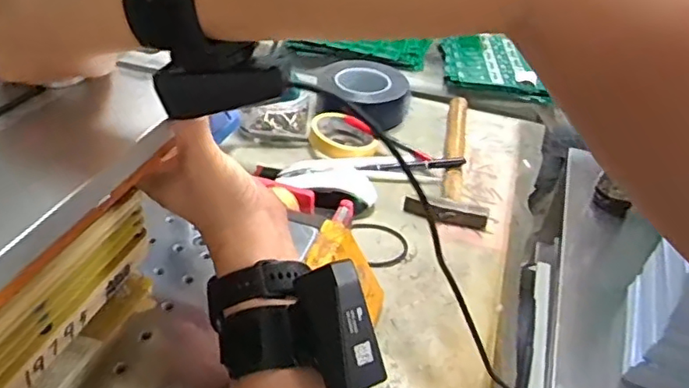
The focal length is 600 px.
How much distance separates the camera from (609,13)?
0.197 meters

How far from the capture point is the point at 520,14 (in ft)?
0.700

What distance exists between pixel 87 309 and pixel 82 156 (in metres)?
0.099

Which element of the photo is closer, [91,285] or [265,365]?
[265,365]

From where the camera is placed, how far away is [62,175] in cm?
38.7

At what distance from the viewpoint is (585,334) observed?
31.00 inches

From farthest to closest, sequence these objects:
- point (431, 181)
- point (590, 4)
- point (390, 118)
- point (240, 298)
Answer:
point (390, 118)
point (431, 181)
point (240, 298)
point (590, 4)

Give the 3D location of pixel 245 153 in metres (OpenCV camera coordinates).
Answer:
(-0.132, -0.054, 0.791)

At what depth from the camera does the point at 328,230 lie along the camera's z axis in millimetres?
529

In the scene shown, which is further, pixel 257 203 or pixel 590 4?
pixel 257 203

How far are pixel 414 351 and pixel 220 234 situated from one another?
0.243 m

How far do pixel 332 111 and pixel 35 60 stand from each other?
53.5cm

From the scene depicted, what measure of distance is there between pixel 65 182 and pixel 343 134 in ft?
1.579

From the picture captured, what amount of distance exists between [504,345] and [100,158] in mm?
390

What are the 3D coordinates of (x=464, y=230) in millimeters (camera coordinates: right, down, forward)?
(136, 41, 680)

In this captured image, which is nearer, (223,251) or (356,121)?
(223,251)

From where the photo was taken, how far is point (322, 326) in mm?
319

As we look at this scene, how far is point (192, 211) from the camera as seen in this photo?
0.376 m

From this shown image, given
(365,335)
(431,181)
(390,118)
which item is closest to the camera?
(365,335)

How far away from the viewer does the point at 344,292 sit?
12.62 inches

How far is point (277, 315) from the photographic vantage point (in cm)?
34.3

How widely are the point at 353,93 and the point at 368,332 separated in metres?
0.575

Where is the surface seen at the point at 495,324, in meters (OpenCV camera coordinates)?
(0.145, 0.125, 0.573)
